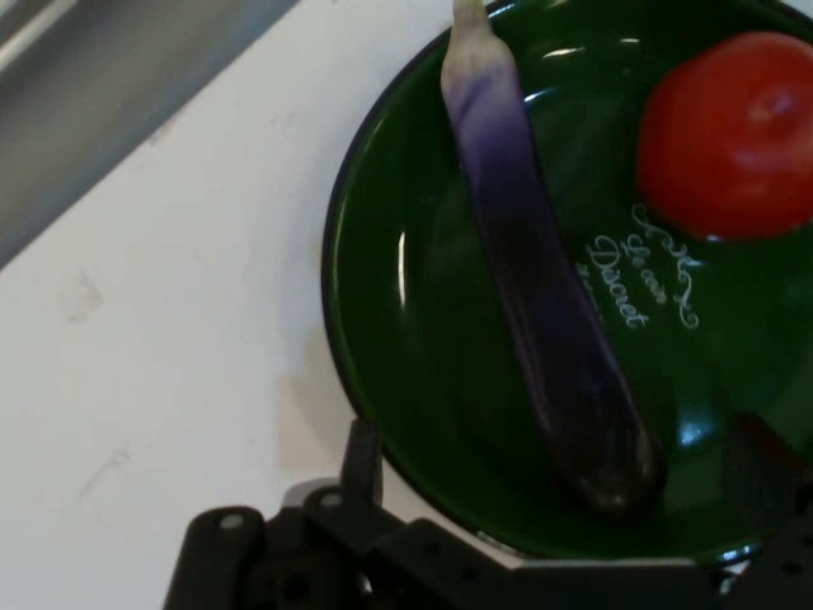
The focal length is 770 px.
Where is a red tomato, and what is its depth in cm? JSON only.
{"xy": [727, 127], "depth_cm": 24.8}
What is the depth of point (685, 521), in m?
0.282
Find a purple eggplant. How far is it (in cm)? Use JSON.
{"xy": [605, 451], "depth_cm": 27.3}
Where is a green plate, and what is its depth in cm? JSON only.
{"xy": [709, 320], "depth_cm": 30.1}
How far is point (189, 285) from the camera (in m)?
0.343
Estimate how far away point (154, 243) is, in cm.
34.8
